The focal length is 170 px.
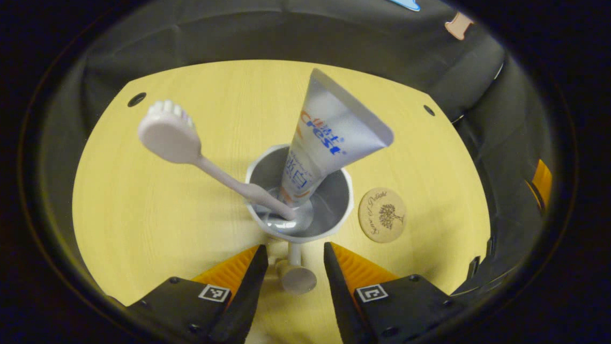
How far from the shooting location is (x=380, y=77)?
0.502 meters

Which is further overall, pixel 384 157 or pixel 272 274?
pixel 384 157

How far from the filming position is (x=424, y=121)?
0.439 m

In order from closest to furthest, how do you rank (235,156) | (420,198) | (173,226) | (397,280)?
1. (397,280)
2. (173,226)
3. (235,156)
4. (420,198)

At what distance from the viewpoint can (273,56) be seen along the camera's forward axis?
15.96 inches

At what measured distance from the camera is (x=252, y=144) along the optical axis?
10.15 inches

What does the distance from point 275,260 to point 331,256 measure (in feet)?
0.353

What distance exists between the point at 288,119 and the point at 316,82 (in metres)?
0.230

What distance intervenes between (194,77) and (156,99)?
0.118m

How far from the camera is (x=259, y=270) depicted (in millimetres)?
113

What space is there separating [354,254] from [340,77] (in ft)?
1.597

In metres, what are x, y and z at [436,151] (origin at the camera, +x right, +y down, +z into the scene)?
(0.380, -0.065, 0.388)

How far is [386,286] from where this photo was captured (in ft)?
0.214

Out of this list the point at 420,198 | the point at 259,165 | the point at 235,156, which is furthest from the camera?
the point at 420,198

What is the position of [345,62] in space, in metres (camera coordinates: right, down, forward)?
(0.142, -0.409, 0.450)

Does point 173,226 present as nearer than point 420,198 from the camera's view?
Yes

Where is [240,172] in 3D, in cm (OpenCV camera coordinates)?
(-9.4, 0.0, 23.4)

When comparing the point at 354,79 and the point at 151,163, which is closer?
the point at 151,163

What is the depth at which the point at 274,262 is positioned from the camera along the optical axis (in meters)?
0.194

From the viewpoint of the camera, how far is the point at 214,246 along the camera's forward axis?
181 mm

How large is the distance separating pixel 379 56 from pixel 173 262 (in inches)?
30.74

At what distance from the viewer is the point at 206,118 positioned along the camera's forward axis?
10.14 inches

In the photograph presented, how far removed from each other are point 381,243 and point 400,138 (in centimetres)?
27.2
